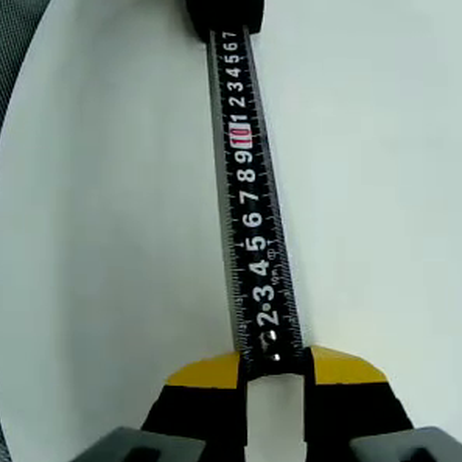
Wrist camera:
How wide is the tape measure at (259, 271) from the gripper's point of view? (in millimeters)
24 millimetres
